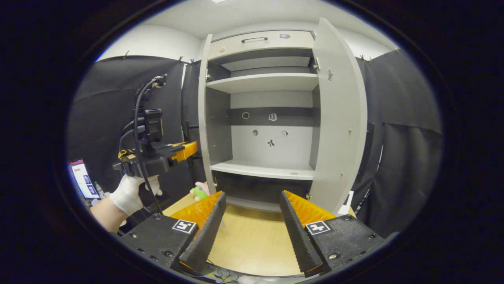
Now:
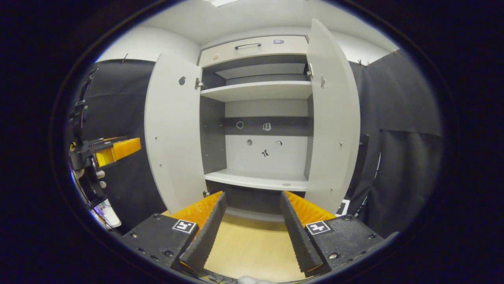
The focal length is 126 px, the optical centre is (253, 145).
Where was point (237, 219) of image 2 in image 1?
[244, 210]
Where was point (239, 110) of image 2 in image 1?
[245, 101]
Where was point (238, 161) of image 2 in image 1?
[244, 151]
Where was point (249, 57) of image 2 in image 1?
[255, 50]
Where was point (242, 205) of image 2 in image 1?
[248, 196]
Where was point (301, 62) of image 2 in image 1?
[306, 56]
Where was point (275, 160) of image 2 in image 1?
[281, 150]
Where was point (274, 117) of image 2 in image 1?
[279, 108]
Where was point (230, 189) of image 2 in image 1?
[237, 179]
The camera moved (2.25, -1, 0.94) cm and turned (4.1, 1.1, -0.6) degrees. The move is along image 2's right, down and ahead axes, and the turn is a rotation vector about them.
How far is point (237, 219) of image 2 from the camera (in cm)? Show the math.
Same point in image 1: (244, 210)
Lens distortion: too large to triangulate
Depth ≈ 69.1 cm
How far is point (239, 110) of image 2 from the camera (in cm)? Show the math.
Same point in image 1: (245, 101)
Lens distortion: too large to triangulate
Depth ≈ 78.2 cm
